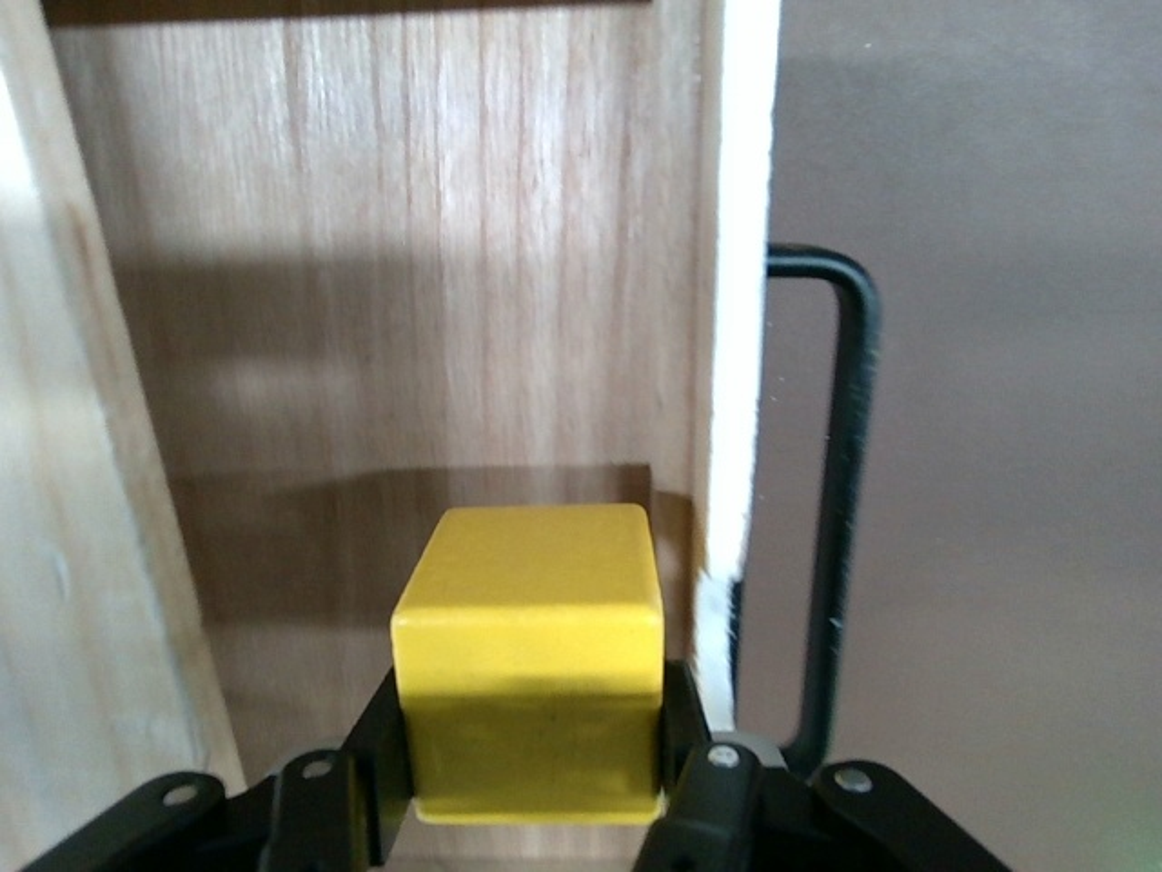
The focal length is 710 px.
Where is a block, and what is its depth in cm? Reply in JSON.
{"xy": [531, 656], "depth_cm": 12.7}
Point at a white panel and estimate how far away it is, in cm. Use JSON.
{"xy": [743, 293], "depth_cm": 15.7}
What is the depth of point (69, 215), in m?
0.171
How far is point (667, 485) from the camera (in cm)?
17.3
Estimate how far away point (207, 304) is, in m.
0.184
